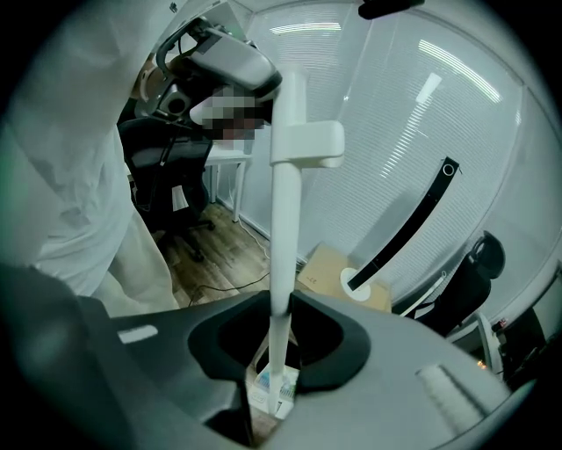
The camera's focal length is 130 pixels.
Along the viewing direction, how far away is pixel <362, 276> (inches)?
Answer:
Estimated at 26.2 inches.
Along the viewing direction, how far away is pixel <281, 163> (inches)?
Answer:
Estimated at 3.5 inches.
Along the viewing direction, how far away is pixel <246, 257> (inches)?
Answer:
Estimated at 46.3 inches.
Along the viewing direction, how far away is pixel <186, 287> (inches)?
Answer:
Estimated at 31.9 inches.
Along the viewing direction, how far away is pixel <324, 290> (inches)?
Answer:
Estimated at 26.9 inches.
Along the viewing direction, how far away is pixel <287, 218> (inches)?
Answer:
Estimated at 3.7 inches.
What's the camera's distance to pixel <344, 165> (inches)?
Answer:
30.1 inches from the camera.
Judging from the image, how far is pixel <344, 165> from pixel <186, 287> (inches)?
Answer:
Around 55.0 inches.
